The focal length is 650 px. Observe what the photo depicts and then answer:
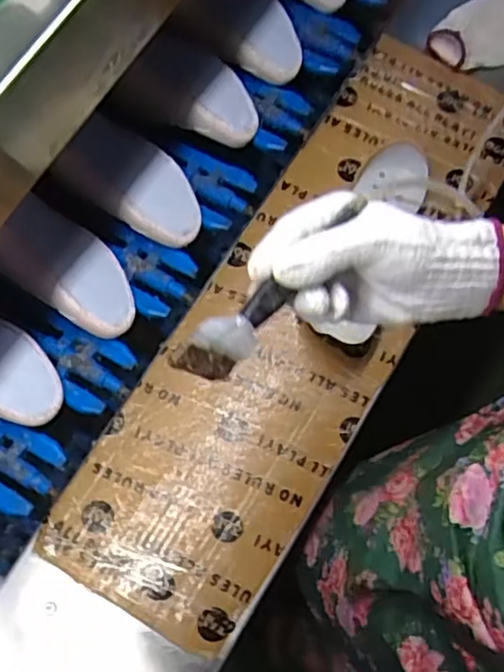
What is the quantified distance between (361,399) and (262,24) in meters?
0.475

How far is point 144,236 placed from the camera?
812 millimetres

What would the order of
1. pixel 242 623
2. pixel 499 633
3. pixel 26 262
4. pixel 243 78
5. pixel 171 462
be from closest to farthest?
pixel 499 633, pixel 242 623, pixel 171 462, pixel 26 262, pixel 243 78

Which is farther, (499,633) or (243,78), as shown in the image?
(243,78)

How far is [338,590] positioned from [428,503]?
0.157m

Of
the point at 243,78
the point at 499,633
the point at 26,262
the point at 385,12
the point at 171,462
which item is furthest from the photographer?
the point at 385,12

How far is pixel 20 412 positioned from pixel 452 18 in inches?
27.17

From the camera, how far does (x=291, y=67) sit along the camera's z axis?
0.896 meters

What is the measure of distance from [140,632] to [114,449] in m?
0.192

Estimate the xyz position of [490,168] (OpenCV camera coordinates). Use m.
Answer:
(0.285, -0.196, 0.826)

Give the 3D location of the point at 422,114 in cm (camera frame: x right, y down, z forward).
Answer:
(20.3, -26.0, 83.4)

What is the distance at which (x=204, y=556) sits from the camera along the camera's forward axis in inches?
25.50

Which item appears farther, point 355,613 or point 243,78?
point 243,78

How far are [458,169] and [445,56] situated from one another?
148 millimetres

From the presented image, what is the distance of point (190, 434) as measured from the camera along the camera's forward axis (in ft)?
2.309

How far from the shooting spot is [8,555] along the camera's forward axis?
2.794 ft

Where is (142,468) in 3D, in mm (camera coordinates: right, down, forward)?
(-117, 143, 684)

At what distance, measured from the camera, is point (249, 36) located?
33.53 inches

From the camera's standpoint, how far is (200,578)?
638 mm

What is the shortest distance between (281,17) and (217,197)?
0.233 meters

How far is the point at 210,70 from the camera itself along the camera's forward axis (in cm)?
84.5

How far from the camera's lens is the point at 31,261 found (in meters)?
0.769

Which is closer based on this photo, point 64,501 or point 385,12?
point 64,501
